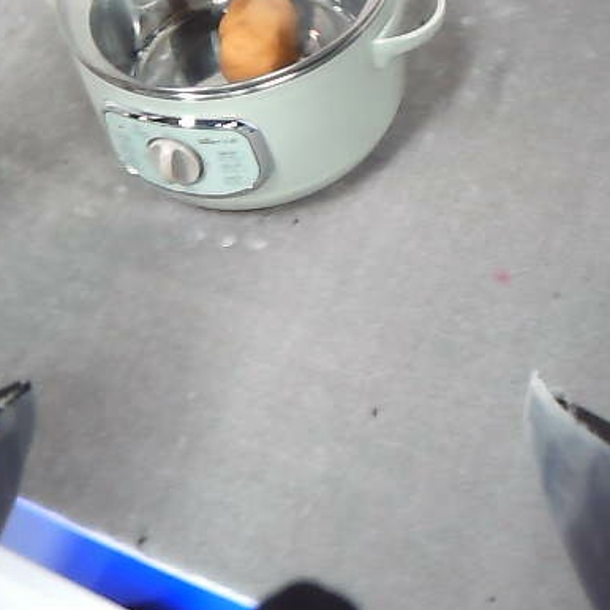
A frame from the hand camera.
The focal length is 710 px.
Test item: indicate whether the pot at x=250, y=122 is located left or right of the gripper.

left

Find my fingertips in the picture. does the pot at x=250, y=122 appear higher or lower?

higher

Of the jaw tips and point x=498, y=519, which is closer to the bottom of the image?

point x=498, y=519

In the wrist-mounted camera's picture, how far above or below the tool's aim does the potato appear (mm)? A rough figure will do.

up by 40 millimeters

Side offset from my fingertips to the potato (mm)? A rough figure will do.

left by 27 millimeters

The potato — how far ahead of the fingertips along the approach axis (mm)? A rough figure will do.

429 millimeters

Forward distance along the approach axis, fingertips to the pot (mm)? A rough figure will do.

346 millimeters

